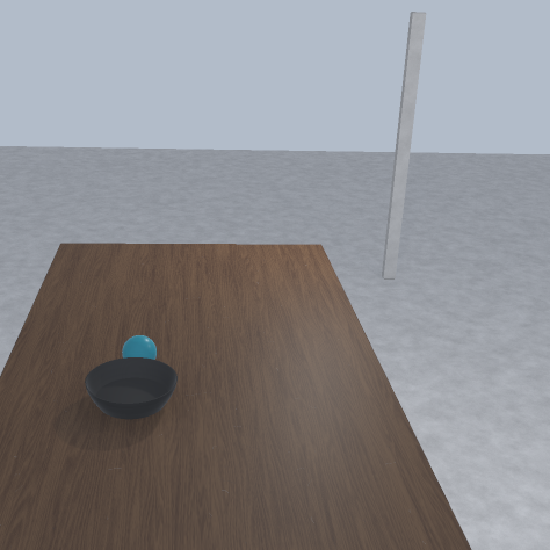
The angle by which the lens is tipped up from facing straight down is 68 deg.
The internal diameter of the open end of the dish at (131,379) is 0.109m.
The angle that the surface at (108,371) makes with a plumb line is 23 deg.
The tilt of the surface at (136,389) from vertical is 90 deg.
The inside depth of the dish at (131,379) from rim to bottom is 0.024m.
